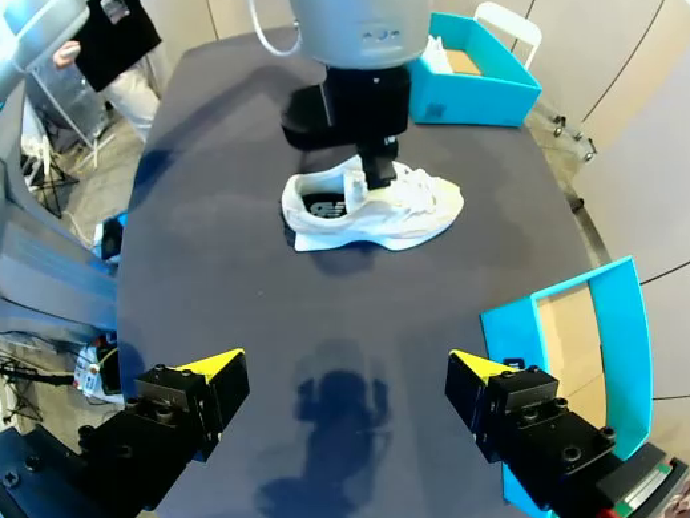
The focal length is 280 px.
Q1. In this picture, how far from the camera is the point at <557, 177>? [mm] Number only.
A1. 1476

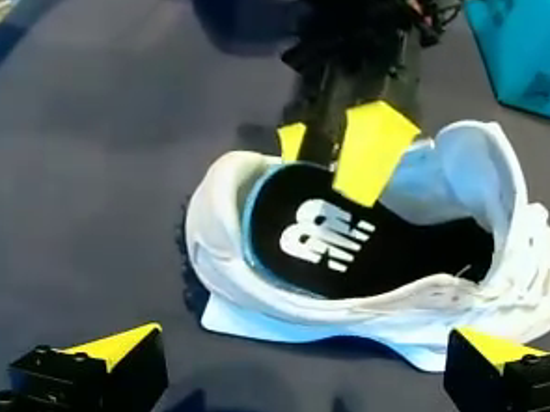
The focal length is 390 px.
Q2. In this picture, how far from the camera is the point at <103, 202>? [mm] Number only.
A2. 288

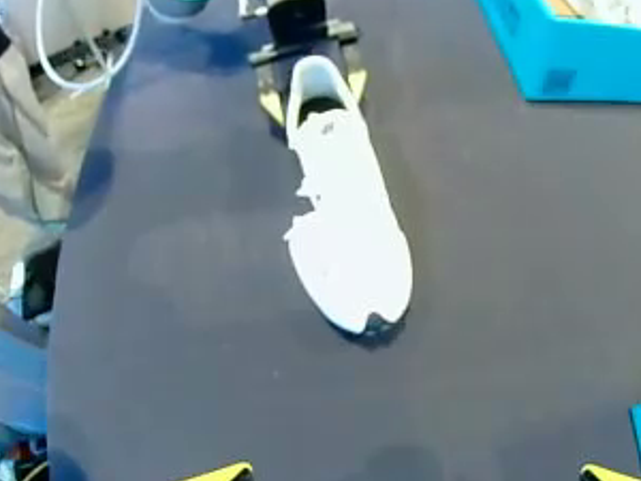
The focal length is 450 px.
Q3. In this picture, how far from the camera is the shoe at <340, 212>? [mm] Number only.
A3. 396

